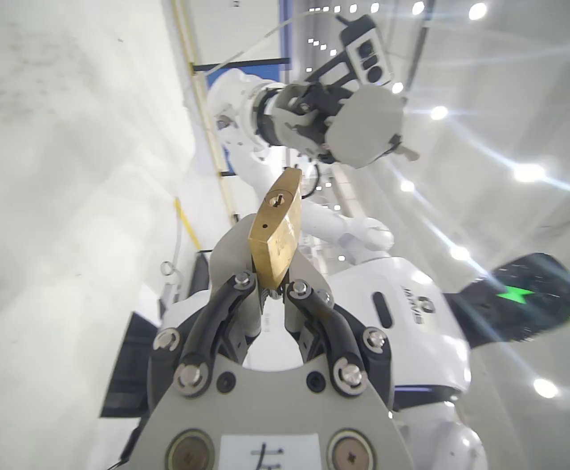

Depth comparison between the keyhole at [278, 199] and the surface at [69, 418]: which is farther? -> the surface at [69, 418]
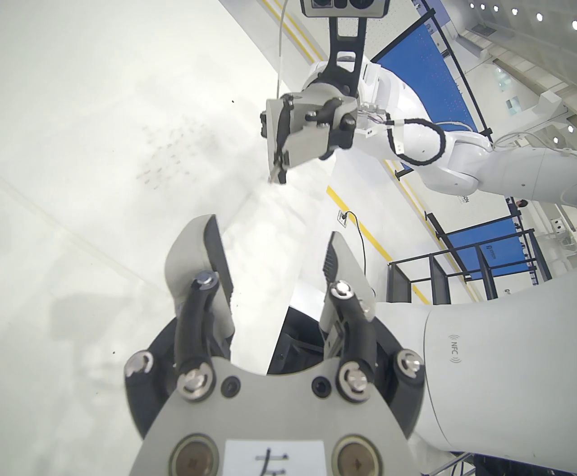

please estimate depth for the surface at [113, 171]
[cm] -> 22.9 centimetres
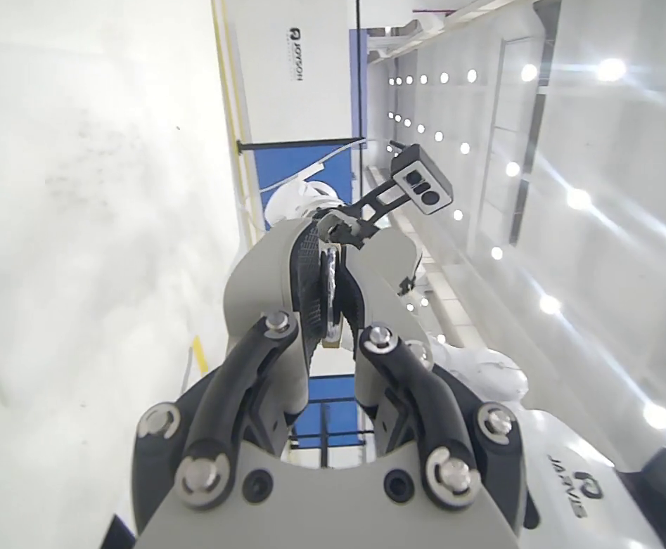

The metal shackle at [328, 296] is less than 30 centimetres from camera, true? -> yes
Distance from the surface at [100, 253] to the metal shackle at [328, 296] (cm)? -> 24.9 centimetres
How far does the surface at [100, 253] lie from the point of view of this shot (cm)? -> 27.6 centimetres
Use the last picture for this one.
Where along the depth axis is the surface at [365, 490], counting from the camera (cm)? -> 6.2 centimetres
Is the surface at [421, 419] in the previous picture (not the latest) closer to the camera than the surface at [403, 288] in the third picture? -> no
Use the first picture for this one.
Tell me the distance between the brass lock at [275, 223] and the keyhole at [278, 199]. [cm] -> 1.5 centimetres
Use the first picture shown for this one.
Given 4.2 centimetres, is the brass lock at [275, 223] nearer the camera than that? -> no
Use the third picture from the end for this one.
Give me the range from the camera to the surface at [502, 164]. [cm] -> 299.4 centimetres
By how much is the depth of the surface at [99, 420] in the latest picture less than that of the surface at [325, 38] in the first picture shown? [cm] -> 504.3 centimetres
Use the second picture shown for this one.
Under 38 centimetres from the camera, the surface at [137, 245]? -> yes
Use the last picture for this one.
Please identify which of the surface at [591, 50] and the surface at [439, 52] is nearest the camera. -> the surface at [591, 50]
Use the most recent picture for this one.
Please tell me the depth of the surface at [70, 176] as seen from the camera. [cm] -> 23.7 centimetres
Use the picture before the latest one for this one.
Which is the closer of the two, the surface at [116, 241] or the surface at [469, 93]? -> the surface at [116, 241]
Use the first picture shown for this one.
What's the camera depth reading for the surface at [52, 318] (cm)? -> 18.1 centimetres
